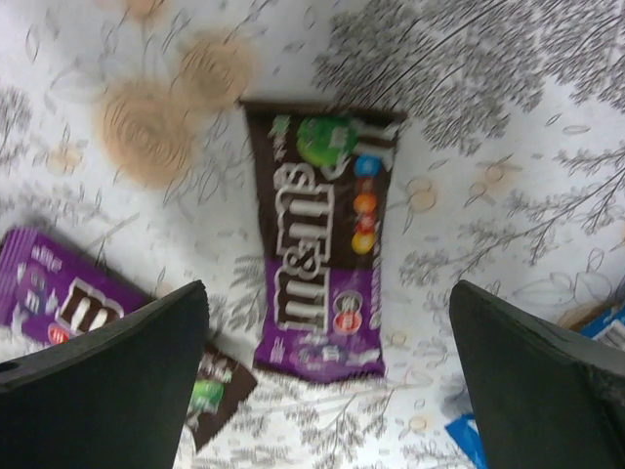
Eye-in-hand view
- Give the depth of the surface at x=419, y=230 relative to the camera.
- ~180 mm.
- Measure the straight-line distance from the surface at x=522, y=177 to the surface at x=480, y=63.
- ~48 mm.
- The surface at x=111, y=239 vs the surface at x=522, y=177: is the first one farther from the camera? (yes/no)
- Yes.
- Please tell me the depth of the surface at x=122, y=358 as seen from the camera.
- ~90 mm.
- I'm wondering how far the surface at x=122, y=358 is from the surface at x=426, y=346.
- ~149 mm.
- How far does the camera sit from the surface at x=426, y=346?
- ~201 mm.
- Tell me if the surface at x=22, y=29 is beyond 96 mm from the camera. (yes/no)
- Yes.
